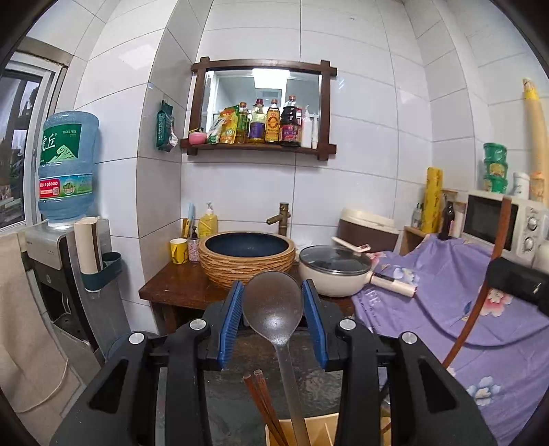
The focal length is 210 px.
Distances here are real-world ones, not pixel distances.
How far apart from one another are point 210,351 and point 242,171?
1.017 metres

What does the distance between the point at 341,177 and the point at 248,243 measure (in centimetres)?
57.8

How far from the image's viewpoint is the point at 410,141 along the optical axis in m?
0.977

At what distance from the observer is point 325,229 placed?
1.089m

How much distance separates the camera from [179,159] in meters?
0.960

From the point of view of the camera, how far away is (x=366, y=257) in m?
0.764

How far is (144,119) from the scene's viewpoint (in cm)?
58.7

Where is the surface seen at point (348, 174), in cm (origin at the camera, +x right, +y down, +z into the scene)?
(39.1, -29.7, 102.7)

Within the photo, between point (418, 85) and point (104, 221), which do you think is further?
point (418, 85)

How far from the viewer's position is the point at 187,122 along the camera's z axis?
0.934 m

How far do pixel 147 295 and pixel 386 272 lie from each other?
886 millimetres

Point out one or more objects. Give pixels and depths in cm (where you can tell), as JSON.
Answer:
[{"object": "microwave", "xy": [485, 218]}, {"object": "brown translucent ladle", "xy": [273, 302]}, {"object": "water dispenser", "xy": [65, 247]}, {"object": "white lidded pot", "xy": [335, 271], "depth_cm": 65.8}, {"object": "purple floral cloth", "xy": [444, 303], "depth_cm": 56.2}, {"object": "woven basin", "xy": [247, 259], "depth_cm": 66.3}]

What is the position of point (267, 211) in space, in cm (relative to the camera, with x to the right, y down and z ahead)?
(-3.1, -9.8, 106.2)

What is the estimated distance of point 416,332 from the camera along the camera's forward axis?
0.537 metres

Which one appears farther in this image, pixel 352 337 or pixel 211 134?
pixel 211 134

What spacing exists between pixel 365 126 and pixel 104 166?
1.254m

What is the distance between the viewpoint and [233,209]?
1056 millimetres

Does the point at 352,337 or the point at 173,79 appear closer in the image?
the point at 352,337
